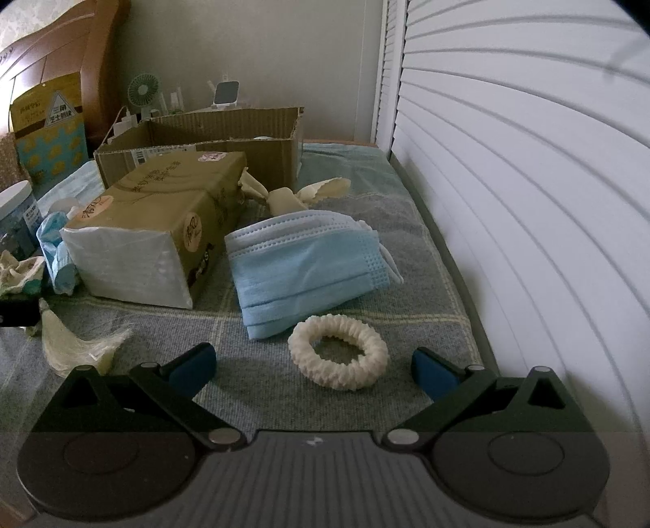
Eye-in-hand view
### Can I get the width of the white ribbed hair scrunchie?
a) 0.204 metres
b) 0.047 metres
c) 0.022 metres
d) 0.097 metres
b)

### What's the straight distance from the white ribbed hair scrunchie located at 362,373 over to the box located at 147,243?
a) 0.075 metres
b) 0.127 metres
b)

